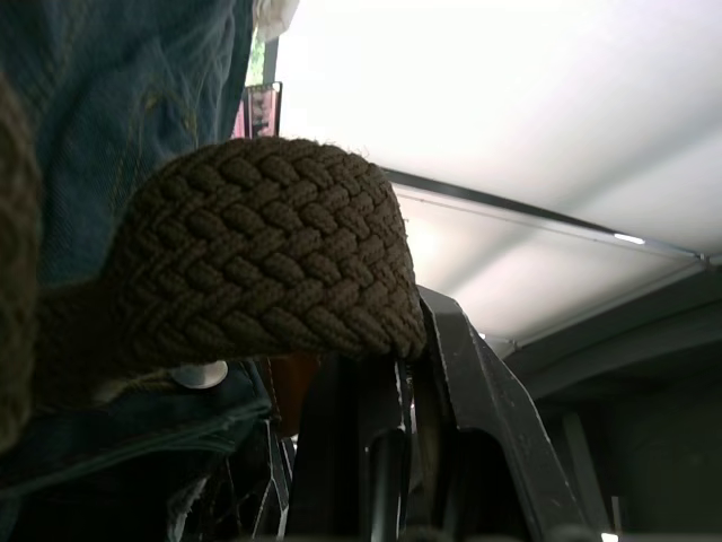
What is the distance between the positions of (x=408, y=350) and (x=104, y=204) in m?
0.156

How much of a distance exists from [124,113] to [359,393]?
0.171 m

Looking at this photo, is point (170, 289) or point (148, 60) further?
point (148, 60)

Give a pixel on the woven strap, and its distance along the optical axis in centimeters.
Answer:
(271, 260), 6.1 centimeters

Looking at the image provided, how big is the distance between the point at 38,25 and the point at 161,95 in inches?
4.08

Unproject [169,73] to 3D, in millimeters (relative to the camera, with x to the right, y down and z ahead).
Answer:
(-97, -100, 223)

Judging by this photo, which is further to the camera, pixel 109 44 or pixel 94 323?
pixel 109 44

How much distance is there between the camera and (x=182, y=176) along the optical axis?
6.3 centimetres

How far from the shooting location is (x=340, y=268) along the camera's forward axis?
6.4 cm

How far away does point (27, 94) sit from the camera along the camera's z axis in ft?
0.394

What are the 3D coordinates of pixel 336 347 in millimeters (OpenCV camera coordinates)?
(-4, 11, 63)

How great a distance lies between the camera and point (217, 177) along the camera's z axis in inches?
2.44

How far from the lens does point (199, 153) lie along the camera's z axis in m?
0.064

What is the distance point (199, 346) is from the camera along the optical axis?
0.061m

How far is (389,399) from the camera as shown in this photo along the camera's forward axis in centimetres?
6.7

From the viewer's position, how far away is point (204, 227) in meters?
0.061

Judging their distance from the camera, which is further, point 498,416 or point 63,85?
point 63,85

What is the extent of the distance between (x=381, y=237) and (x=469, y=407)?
0.028 meters
